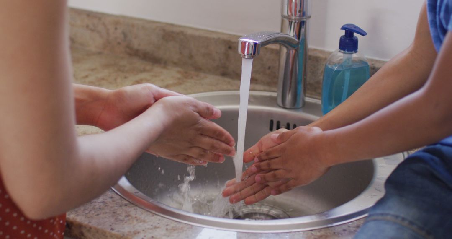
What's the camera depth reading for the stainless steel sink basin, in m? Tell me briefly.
Somewhere near 1.36 metres.
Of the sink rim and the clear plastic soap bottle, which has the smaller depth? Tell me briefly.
Closer: the sink rim
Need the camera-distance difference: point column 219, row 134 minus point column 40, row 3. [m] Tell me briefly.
Close to 0.39 metres.
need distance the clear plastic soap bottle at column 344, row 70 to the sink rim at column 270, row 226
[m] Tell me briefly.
Close to 0.37 metres.
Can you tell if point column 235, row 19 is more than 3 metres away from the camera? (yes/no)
no
